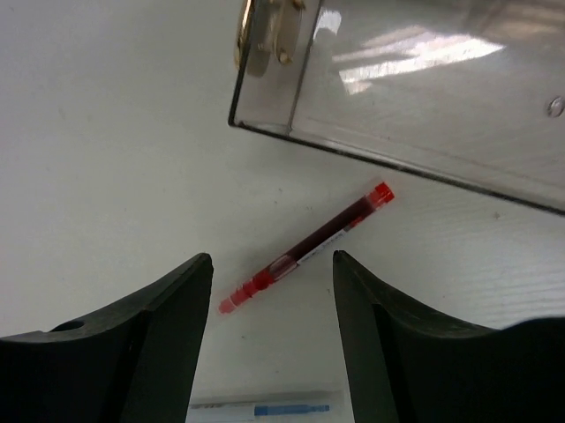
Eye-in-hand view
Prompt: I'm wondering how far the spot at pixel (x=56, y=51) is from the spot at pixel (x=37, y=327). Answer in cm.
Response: They're about 18.8 cm apart.

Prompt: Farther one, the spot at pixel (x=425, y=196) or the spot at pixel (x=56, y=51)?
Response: The spot at pixel (x=56, y=51) lies farther out.

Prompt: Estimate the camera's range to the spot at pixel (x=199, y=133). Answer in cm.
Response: About 18.9 cm.

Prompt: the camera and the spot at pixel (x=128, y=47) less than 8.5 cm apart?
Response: no

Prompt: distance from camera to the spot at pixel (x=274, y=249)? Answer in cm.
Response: Looks like 18.9 cm.

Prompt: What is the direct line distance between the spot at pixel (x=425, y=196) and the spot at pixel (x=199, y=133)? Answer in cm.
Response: roughly 12.0 cm

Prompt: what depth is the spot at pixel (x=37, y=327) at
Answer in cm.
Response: Roughly 24.8 cm.

